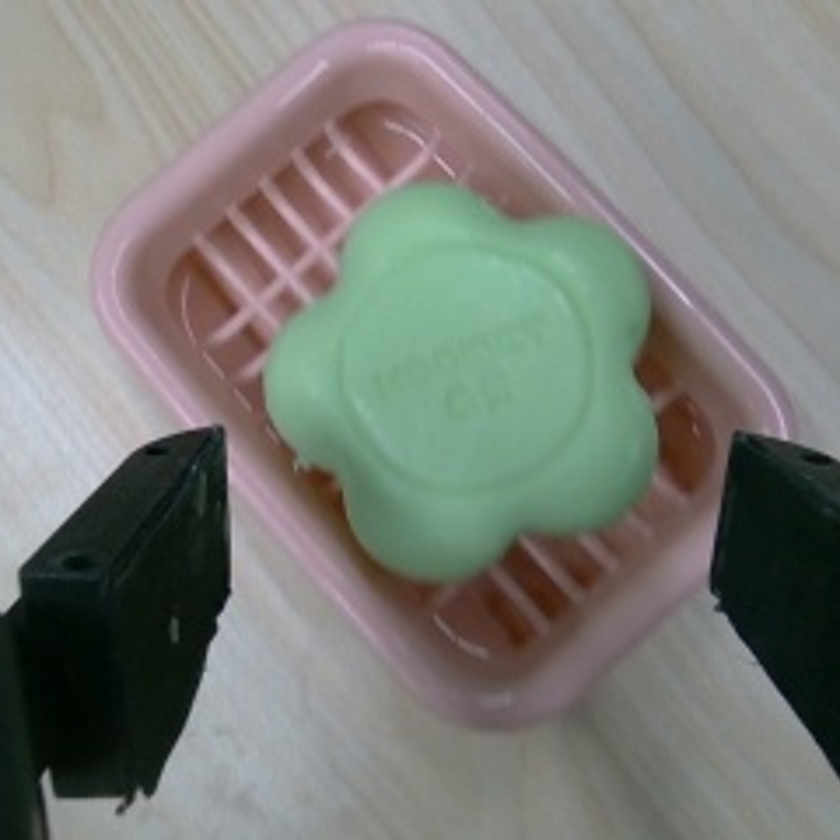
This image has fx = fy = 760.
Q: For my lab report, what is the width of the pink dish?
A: Approximately 84 mm.
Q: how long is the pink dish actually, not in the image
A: Approximately 119 mm.
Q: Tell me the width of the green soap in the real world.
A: Approximately 57 mm.
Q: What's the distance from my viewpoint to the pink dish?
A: Approximately 150 mm.
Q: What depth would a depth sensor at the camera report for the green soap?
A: Approximately 116 mm.
